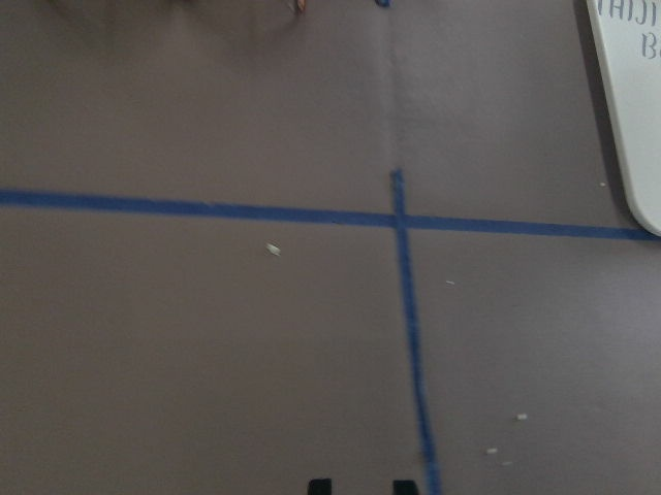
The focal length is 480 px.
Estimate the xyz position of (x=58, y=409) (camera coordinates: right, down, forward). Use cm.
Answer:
(-15.1, 8.8, 26.5)

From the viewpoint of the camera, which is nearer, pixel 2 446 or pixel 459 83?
pixel 2 446

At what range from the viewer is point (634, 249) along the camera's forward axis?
0.398 metres

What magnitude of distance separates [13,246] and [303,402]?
0.636 ft

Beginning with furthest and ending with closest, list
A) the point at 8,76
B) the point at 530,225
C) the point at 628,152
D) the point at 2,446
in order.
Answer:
the point at 628,152 → the point at 530,225 → the point at 8,76 → the point at 2,446

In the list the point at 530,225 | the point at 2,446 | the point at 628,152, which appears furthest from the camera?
the point at 628,152

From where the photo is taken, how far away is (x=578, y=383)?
353mm

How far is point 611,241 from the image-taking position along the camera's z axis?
1.290 ft

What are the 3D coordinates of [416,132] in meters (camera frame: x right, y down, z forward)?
(0.066, -0.091, 0.369)

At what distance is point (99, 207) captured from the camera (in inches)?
11.63

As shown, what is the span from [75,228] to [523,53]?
380mm

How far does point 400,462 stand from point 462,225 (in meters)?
0.172

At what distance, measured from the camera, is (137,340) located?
11.17 inches

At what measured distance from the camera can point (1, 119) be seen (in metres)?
0.292

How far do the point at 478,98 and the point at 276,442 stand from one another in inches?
11.94

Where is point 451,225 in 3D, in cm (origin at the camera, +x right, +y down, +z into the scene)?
(9.0, -1.9, 35.8)

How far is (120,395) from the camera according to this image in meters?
0.275

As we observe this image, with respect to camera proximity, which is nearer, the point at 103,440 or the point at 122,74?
the point at 103,440

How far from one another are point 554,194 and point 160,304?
31.1 centimetres

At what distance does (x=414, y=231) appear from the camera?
0.348 metres

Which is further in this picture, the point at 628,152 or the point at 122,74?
the point at 628,152

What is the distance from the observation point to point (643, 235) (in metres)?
0.404

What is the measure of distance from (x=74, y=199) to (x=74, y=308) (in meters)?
0.067
